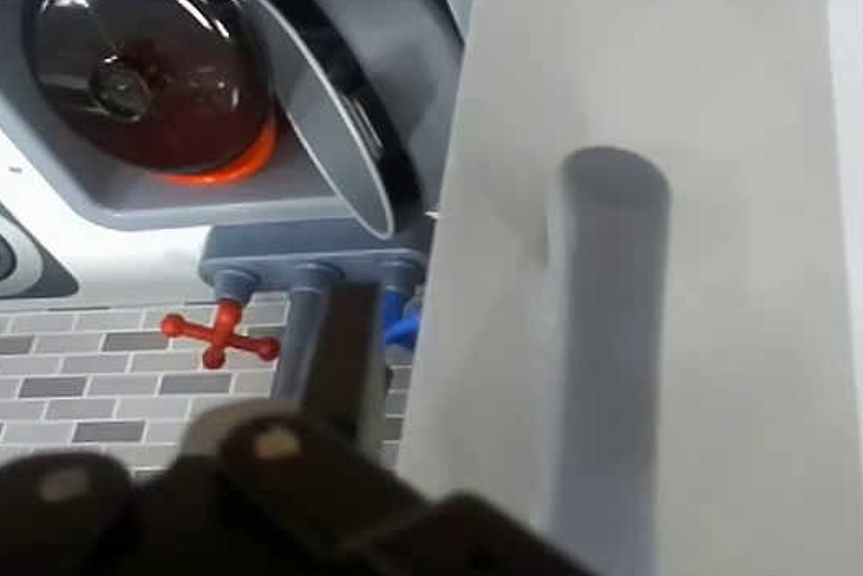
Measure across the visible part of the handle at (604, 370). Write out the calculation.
True span: about 1.5 cm
Edges: (551, 369), (659, 372)
Span in pixels = sqrt((659 - 551)^2 + (372 - 369)^2) = 108 px
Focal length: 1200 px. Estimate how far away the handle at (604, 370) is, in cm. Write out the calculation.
Distance = focal length * true span / span in pixels = 1200 * 1.5 / 108 = 16.7 cm
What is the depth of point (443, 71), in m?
0.489
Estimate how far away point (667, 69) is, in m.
0.243
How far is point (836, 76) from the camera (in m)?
0.247
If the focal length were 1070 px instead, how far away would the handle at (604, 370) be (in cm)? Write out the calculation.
Distance = focal length * true span / span in pixels = 1070 * 1.5 / 108 = 14.9 cm
